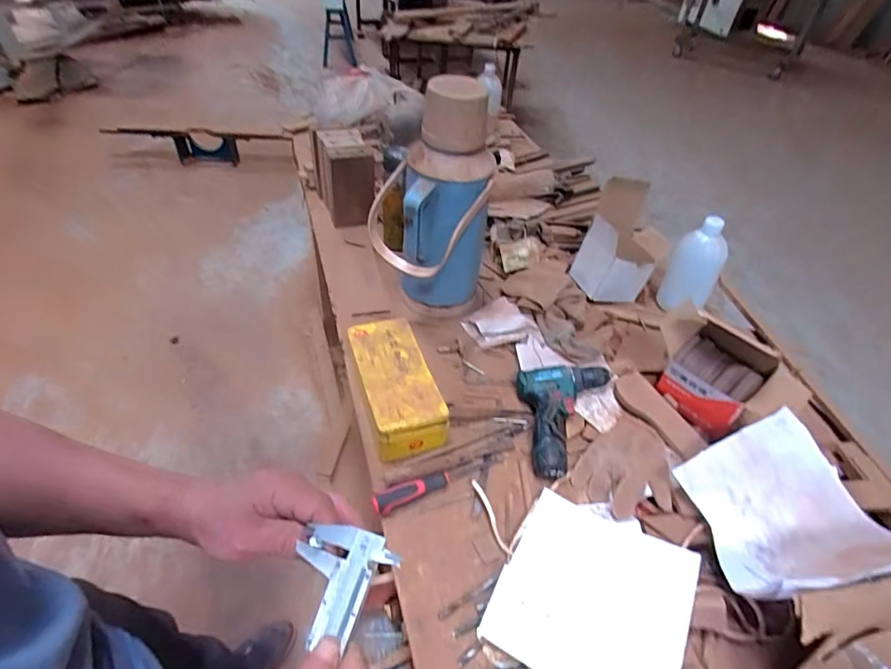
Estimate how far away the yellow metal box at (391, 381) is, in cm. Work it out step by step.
Opposite edges: (383, 319), (419, 453)
Actual size parallel to the image plane ≈ 23.1 cm
Size in the image = √((419 - 383)² + (453 - 319)²) = 139 px
Focal length ≈ 460 px
Depth = focal length · actual size / size in the image = 460 · 23.1 / 139 = 76.4 cm
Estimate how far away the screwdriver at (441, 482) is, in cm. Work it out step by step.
Opposite edges: (374, 510), (495, 453)
Actual size parallel to the image plane ≈ 19.9 cm
Size in the image = √((495 - 374)² + (510 - 453)²) = 134 px
Depth = focal length · actual size / size in the image = 460 · 19.9 / 134 = 68.3 cm
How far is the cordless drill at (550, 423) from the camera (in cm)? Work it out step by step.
Opposite edges: (554, 366), (554, 481)
Actual size parallel to the image plane ≈ 18.7 cm
Size in the image = 481 - 366 = 115 px
Depth = focal length · actual size / size in the image = 460 · 18.7 / 115 = 74.8 cm
